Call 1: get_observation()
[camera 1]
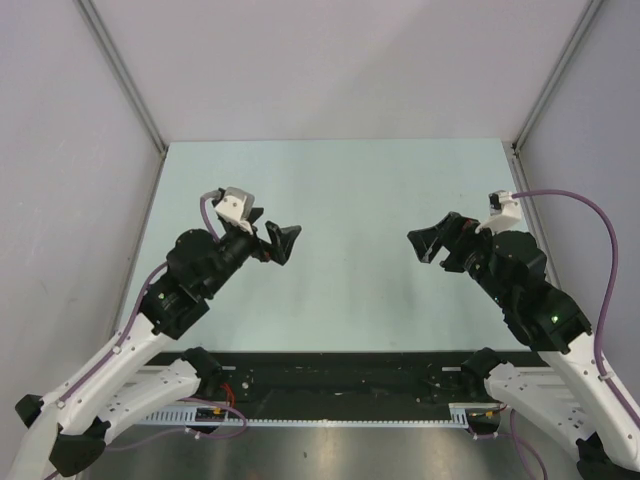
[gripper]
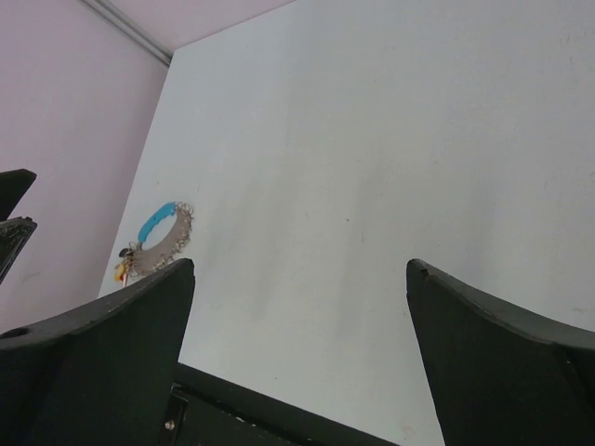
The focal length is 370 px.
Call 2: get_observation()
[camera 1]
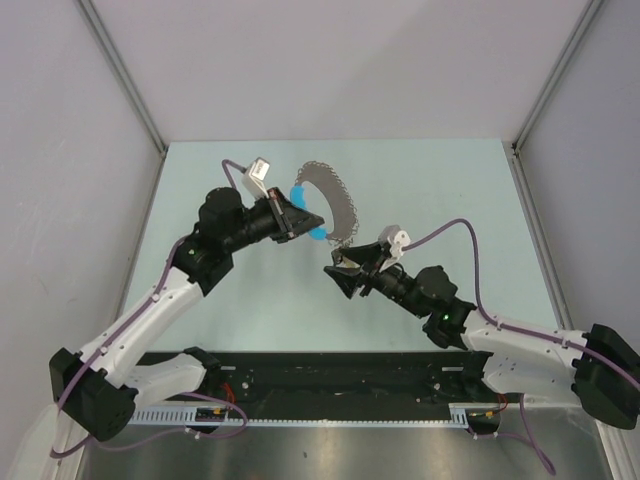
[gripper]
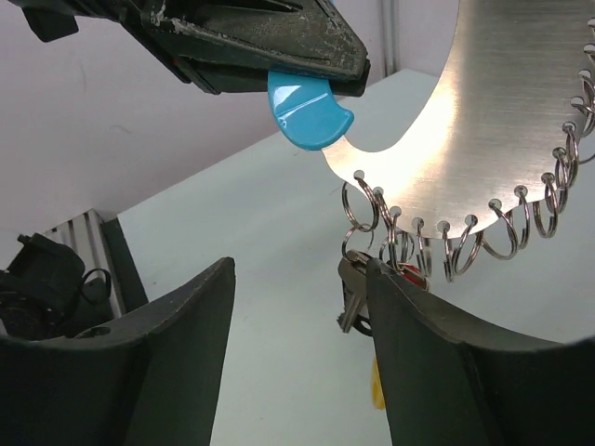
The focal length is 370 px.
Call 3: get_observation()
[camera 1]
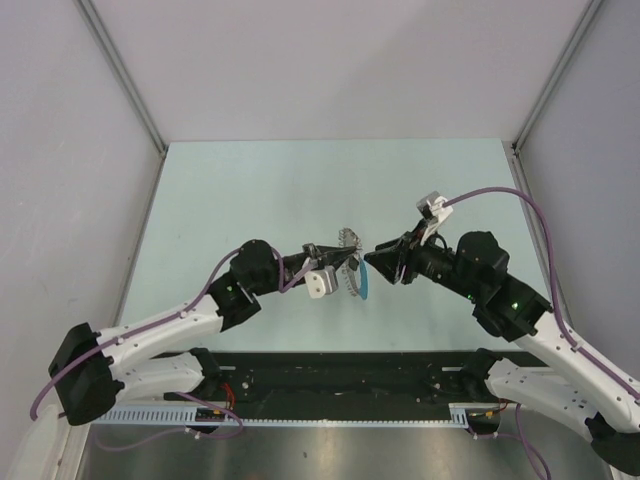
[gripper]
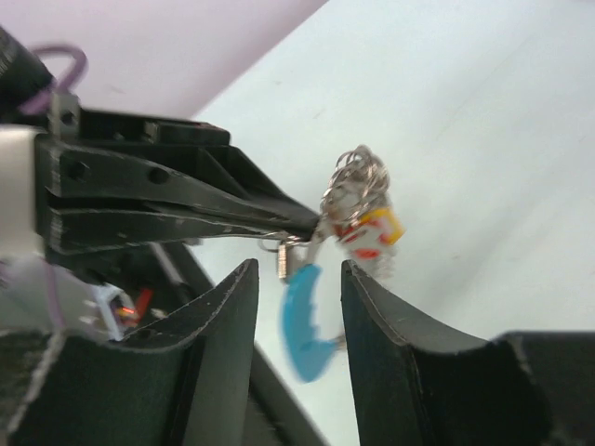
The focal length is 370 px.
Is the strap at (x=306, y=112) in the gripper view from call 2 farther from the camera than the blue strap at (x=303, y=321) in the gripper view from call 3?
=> no
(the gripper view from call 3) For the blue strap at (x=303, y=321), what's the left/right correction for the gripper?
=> 0.2 centimeters right
